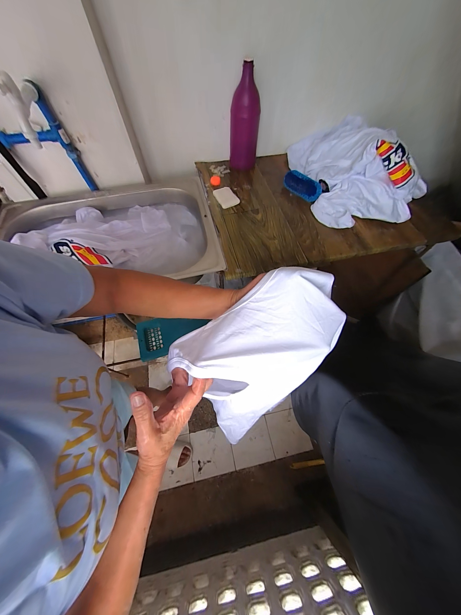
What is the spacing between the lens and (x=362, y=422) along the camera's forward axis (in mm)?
364

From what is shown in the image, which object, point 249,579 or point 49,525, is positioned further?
point 249,579

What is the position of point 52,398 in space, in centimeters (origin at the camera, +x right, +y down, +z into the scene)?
(-16.1, 8.3, 18.8)

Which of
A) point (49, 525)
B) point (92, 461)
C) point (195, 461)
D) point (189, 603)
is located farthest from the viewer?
point (195, 461)

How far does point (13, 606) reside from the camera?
0.419ft

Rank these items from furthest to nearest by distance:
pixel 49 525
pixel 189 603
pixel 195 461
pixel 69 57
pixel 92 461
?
1. pixel 195 461
2. pixel 189 603
3. pixel 69 57
4. pixel 92 461
5. pixel 49 525

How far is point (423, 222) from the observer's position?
619 millimetres

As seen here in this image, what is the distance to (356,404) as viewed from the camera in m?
0.38

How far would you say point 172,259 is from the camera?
612 mm

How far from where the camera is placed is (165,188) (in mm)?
677

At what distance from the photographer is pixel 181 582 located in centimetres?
72.3

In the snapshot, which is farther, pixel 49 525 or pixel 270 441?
pixel 270 441

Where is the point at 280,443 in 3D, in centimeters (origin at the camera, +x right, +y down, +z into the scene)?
(25.2, 69.0, 105.8)

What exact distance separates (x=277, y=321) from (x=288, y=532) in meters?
1.01

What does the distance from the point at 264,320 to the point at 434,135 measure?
127.6 cm

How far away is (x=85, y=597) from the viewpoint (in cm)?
22.8

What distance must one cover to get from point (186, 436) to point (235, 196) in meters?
1.12

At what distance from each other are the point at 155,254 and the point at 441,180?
4.567 ft

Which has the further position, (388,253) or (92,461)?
(388,253)

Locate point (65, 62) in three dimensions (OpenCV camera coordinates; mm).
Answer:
(-433, -641, 545)

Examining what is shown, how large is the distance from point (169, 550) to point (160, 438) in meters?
1.00

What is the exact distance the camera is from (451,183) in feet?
3.30

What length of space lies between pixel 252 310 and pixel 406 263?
0.77 m
